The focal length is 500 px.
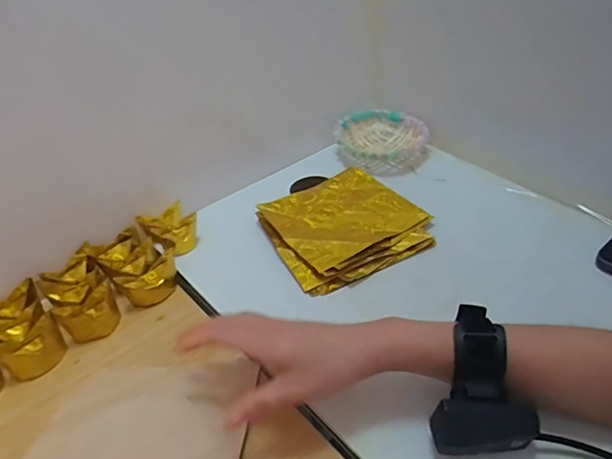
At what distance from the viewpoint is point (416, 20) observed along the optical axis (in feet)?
1.836

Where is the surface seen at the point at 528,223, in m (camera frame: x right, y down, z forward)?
(0.259, -0.007, 0.565)

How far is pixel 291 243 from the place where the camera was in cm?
53.6

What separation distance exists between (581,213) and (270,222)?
13.74 inches

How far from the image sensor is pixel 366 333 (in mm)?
364

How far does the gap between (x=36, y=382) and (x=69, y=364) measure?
2.9 cm

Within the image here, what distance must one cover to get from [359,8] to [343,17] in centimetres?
3.7

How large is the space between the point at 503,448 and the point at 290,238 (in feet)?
0.960

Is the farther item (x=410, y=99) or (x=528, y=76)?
(x=410, y=99)

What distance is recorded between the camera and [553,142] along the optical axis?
0.461 m

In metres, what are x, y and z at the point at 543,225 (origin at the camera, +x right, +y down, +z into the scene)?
(0.273, -0.004, 0.556)

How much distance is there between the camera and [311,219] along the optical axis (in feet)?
1.901

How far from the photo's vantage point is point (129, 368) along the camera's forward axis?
1.468ft

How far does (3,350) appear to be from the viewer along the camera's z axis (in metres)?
0.458

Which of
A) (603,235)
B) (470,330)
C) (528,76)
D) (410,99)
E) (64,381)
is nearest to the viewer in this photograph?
(470,330)

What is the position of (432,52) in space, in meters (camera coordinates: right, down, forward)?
(0.144, -0.200, 0.556)

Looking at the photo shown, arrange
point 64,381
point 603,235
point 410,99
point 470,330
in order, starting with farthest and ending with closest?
point 410,99
point 603,235
point 64,381
point 470,330

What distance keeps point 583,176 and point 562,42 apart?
7.75 inches

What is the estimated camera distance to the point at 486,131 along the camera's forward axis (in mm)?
547

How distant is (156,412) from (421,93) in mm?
482

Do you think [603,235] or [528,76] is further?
[603,235]

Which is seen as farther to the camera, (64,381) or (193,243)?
(193,243)

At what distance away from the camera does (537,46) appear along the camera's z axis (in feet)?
1.220
